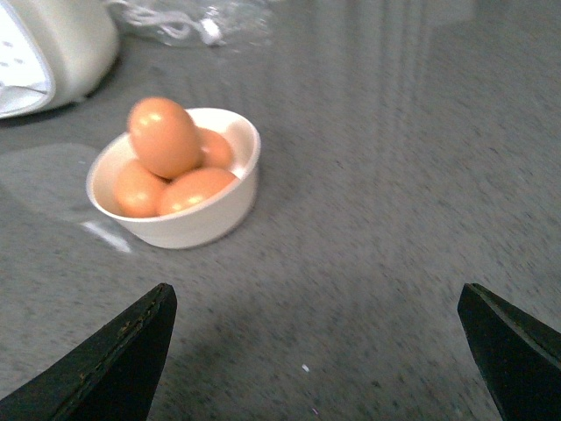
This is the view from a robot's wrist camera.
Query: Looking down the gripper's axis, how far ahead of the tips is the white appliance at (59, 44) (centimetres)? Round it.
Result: roughly 33 centimetres
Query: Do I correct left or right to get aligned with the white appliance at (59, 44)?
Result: left
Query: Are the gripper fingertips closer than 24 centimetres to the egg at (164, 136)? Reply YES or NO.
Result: YES
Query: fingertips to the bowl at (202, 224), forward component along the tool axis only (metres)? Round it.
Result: roughly 0.11 metres
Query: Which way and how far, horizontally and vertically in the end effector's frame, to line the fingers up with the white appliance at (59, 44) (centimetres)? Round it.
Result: left: 24 centimetres, then up: 4 centimetres
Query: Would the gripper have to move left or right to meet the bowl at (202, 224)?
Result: left
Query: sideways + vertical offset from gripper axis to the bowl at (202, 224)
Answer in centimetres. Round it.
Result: left: 6 centimetres, then down: 4 centimetres
